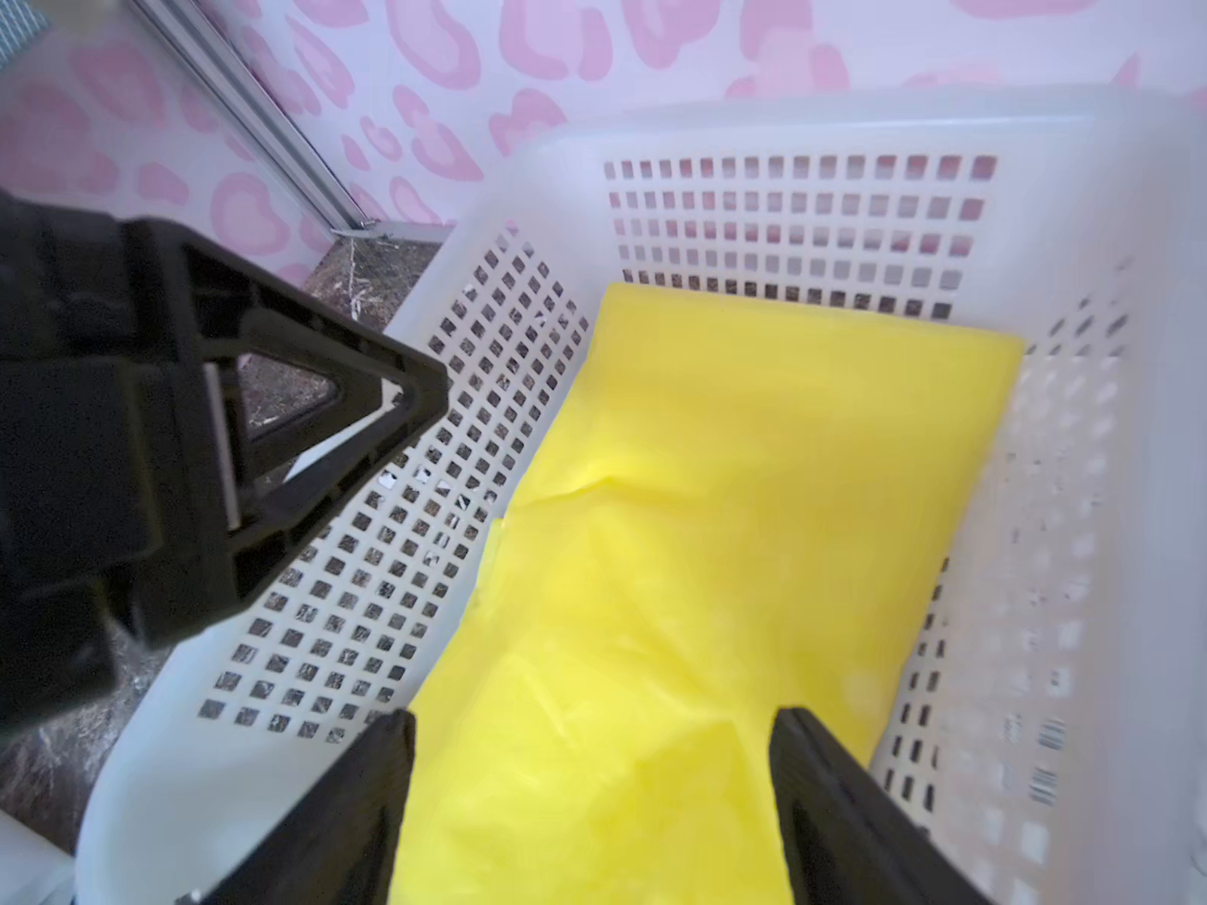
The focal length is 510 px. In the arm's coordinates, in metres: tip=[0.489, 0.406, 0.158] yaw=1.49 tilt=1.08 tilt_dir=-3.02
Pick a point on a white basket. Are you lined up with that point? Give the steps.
White basket: at (1032, 212)
Going straight down, the gripper lands at: (683, 772)
Gap right in the picture ~ 0.148 m
Gap up in the picture ~ 0.156 m
Picture right, in the arm's axes = (cos(yaw), sin(yaw)) = (cos(1.49), sin(1.49)) = (0.081, 0.997)
Picture up, in the arm's axes = (-sin(yaw), cos(yaw)) = (-0.997, 0.081)
Move = gap right * picture right + gap up * picture up = 0.148 * (0.081, 0.997) + 0.156 * (-0.997, 0.081) = (-0.144, 0.160) m
Goal = tip + move = (0.489, 0.406) + (-0.144, 0.160) = (0.345, 0.566) m
Distance to move = sqrt((-0.144)**2 + 0.160**2) = 0.215 m
Lined up (within 0.02 m)? 0.215 >= 0.02, so no
